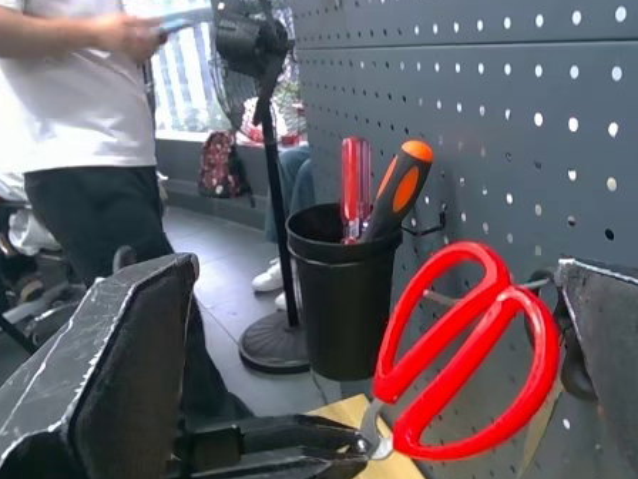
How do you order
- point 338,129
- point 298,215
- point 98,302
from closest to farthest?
point 98,302, point 298,215, point 338,129

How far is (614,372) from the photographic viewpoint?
8.8 centimetres

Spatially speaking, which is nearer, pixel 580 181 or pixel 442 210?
pixel 580 181

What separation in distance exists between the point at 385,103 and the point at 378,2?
8.2 cm

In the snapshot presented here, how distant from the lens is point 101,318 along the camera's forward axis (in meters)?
0.074

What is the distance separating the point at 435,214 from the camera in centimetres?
42.4

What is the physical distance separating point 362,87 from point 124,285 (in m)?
0.462

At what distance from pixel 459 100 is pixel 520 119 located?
6.4 centimetres

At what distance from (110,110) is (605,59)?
967 millimetres

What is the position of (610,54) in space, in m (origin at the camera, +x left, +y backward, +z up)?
(-0.128, -0.238, 0.081)

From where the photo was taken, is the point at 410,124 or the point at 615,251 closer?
the point at 615,251

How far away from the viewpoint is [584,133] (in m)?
0.262

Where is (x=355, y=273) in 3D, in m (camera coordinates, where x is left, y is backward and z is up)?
(-0.025, -0.380, -0.022)

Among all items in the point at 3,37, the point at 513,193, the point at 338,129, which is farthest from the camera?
the point at 3,37

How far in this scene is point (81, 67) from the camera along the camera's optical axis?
101.1 centimetres

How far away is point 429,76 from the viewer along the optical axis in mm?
392

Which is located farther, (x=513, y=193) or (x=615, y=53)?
(x=513, y=193)

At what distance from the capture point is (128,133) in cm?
107.0

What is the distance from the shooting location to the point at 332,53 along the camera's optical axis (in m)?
0.569

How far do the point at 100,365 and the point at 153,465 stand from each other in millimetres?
20

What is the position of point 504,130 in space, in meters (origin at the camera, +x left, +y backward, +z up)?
(-0.108, -0.321, 0.063)

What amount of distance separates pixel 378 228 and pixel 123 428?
30.9 centimetres

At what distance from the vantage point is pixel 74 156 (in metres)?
1.033
